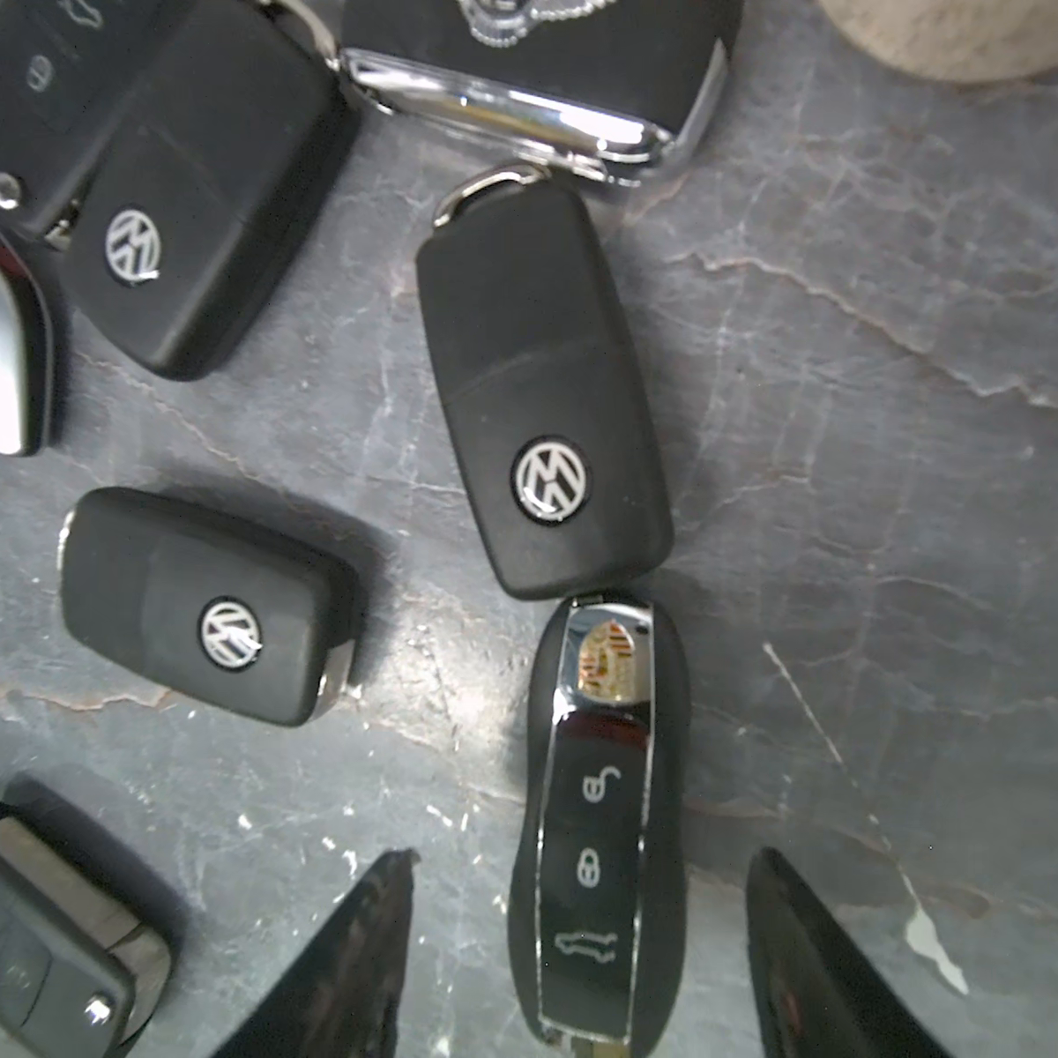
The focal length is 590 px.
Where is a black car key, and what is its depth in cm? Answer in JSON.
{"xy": [600, 861], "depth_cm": 9.8}
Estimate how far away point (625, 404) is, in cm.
9.7
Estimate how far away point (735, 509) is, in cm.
10.8
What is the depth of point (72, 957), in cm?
13.0
